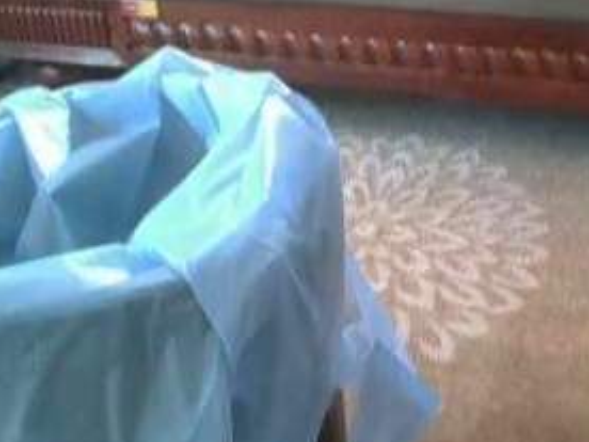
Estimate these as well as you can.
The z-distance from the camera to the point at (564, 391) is sixty-one centimetres.
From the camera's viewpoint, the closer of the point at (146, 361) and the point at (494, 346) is the point at (146, 361).
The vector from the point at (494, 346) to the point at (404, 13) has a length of thirty-nine centimetres.
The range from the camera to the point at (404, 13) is ninety-one centimetres.
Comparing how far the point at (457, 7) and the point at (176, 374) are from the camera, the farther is the point at (457, 7).
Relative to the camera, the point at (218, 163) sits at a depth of thirty-five centimetres.
